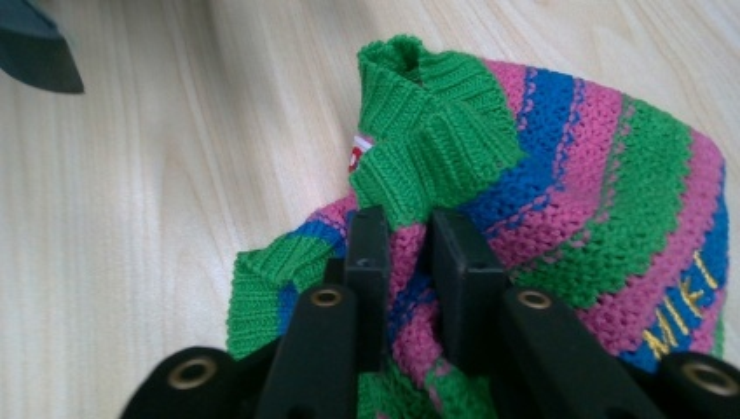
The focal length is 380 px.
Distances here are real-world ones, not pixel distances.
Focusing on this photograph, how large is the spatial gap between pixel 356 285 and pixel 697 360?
53mm

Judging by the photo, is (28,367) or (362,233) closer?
(362,233)

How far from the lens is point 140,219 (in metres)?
0.137

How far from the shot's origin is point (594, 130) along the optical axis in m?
0.092

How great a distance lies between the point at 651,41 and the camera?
0.504 ft

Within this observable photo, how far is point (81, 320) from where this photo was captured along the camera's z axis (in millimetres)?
125

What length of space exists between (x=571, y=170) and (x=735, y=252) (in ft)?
0.272

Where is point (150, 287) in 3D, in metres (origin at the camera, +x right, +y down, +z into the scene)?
(-0.074, 0.026, 0.128)

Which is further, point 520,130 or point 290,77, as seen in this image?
point 290,77

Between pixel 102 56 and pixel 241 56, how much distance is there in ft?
0.204

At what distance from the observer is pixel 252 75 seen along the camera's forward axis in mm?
157

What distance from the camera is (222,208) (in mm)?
137

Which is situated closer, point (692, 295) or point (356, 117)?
point (692, 295)

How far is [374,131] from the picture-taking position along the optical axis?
0.103m

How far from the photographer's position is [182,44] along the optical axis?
0.540ft

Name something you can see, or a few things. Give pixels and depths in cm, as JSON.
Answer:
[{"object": "green ribbed collar", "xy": [419, 112], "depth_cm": 9.4}]

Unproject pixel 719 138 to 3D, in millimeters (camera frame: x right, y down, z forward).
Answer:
(128, -26, 137)
